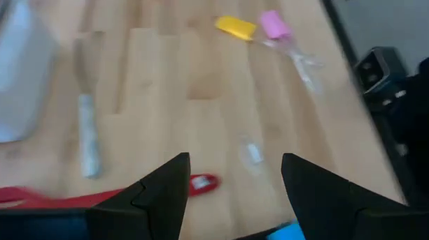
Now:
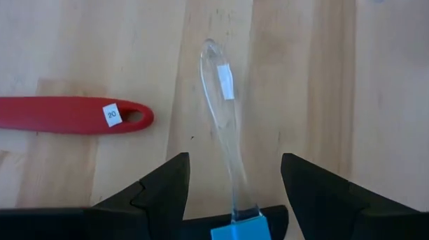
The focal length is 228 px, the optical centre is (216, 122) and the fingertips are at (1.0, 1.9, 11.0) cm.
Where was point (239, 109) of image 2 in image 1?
[264, 166]
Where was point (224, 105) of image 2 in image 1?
[255, 166]
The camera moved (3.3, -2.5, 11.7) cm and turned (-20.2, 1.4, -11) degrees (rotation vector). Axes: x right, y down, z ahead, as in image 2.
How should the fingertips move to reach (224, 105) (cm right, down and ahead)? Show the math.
In image 1: (255, 166)
Lens distortion: small
With the camera's turn undone = (255, 166) rotated by (20.2, -1.4, 11) degrees = (248, 91)
Parallax in x = 248 - 224 = 24 px
Pixels from centre = 248 - 216 = 32 px
Depth = (focal length * move right - pixels from centre * move ahead) / parallax = (228 * 3.3 - 32 * 11.7) / 24 = (752.4 - 374.4) / 24 = 378 / 24 = 15.8 cm
Right of the camera = (x - centre x) * depth / focal length = (224 - 216) * 15.8 / 228 = 0.6 cm
Down from the camera = (y - centre y) * depth / focal length = (105 - 122) * 15.8 / 228 = -1.2 cm
Offset = (right, down, depth) - fingertips = (0.6, -1.2, 15.8) - (1.0, 1.9, 11.0) = (-0.4, -3.1, 4.8) cm
If I closed now, would that point be between the fingertips? no
